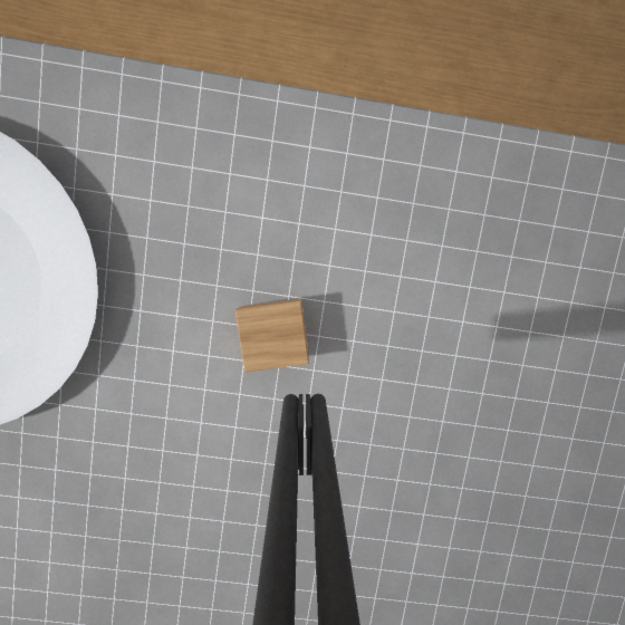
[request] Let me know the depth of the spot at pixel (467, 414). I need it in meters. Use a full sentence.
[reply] The range from the camera to the spot at pixel (467, 414) is 0.246 m.
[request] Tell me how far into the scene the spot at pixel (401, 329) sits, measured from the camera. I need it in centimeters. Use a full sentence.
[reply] In camera coordinates, the spot at pixel (401, 329) has a depth of 23.7 cm.
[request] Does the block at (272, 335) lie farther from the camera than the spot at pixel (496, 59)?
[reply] No
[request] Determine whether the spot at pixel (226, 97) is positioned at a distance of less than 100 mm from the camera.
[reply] No
